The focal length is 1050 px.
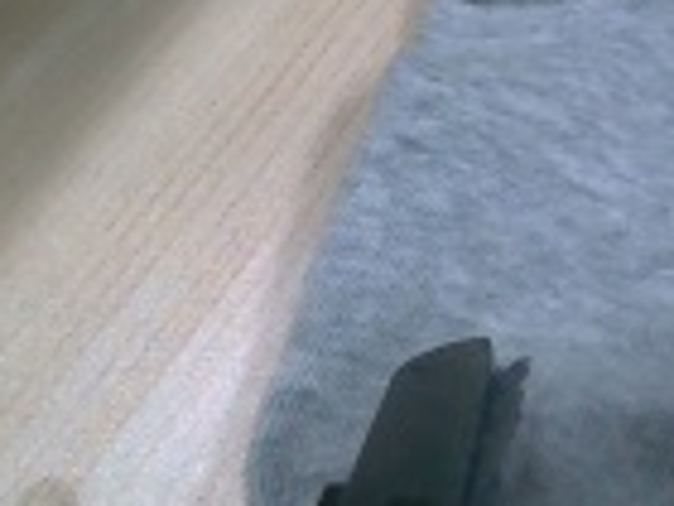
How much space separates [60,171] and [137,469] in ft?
0.132

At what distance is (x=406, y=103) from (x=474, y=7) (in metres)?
0.022

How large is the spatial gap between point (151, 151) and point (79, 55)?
1.8 centimetres

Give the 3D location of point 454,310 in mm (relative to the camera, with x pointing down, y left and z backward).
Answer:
(6, -12, -102)

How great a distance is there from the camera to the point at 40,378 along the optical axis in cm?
11.8

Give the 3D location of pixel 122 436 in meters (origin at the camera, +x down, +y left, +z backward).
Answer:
(0.019, 0.022, -0.114)

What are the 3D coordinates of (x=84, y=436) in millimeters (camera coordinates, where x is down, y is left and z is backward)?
(19, 26, -114)

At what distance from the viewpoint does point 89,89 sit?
141 millimetres

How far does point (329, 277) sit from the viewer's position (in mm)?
107

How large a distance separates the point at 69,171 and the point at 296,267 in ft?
0.105

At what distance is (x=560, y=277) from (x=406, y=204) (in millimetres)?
18

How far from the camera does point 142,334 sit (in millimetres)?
121

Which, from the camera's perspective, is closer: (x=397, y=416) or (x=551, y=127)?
(x=397, y=416)

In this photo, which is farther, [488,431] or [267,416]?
[267,416]

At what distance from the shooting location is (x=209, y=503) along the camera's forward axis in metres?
0.109

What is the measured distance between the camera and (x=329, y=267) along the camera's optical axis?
10.8 cm

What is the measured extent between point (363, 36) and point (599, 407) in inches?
2.77

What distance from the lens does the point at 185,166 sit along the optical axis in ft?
0.441

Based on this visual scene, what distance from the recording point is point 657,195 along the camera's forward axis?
115 mm

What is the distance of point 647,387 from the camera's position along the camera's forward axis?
0.096 metres

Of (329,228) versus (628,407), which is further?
(329,228)
